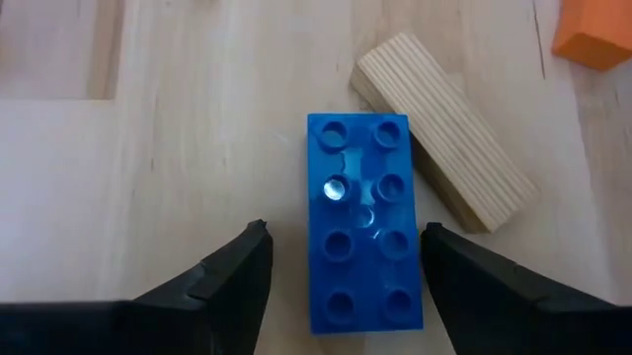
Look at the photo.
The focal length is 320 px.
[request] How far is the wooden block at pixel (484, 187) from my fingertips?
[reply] 47 mm.
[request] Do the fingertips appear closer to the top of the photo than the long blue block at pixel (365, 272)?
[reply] Yes.
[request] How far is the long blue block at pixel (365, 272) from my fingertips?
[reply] 23 mm.
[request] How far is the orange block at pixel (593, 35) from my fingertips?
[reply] 118 mm.
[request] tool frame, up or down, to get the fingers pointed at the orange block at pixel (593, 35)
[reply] Up.
